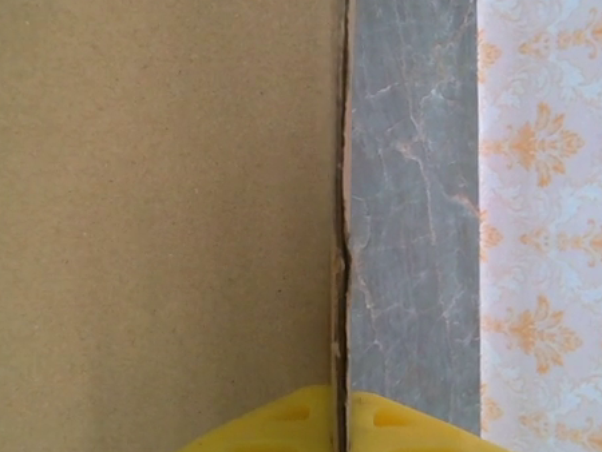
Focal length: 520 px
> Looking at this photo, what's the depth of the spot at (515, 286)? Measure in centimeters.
Around 39.3 centimeters.
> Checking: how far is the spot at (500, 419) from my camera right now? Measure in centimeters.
Around 41.1 centimeters.
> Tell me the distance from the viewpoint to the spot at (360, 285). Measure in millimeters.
Around 303 millimeters.
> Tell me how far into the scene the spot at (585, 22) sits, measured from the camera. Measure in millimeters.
Around 337 millimeters.
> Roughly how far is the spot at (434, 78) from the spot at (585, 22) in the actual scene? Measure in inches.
Around 4.4 inches.
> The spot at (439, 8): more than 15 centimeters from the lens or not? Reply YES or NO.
YES.
